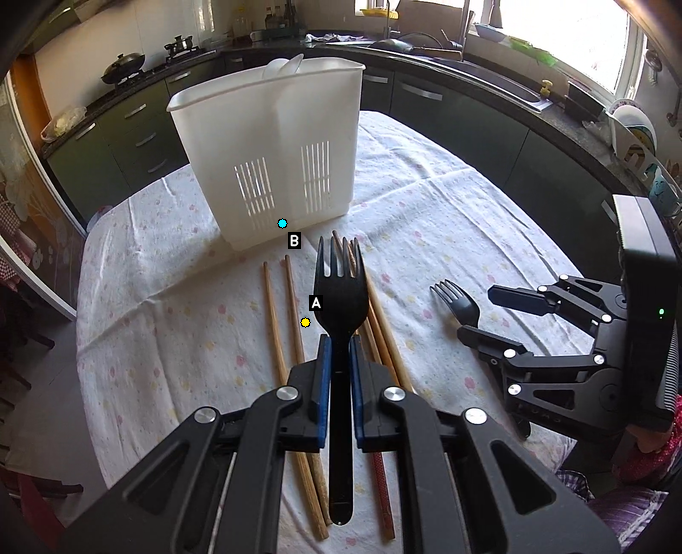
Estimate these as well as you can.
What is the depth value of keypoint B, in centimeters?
24.5 cm.
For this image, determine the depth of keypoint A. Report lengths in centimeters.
21.1 cm.
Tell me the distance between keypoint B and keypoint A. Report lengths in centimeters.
9.8 cm.
